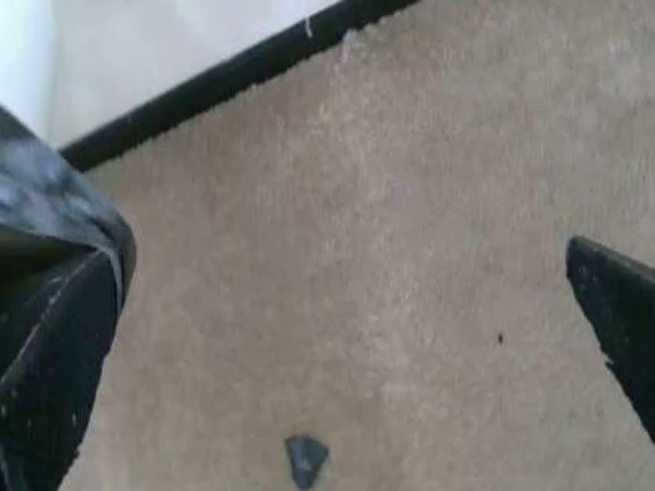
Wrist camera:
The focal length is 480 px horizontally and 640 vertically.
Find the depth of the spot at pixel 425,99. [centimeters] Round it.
59 cm
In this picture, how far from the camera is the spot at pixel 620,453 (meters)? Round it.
0.49 m
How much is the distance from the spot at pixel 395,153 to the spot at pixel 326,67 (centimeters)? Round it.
12 cm
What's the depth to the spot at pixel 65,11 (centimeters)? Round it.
43 cm
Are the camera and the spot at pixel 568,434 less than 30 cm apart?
no
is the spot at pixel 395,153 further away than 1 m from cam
no
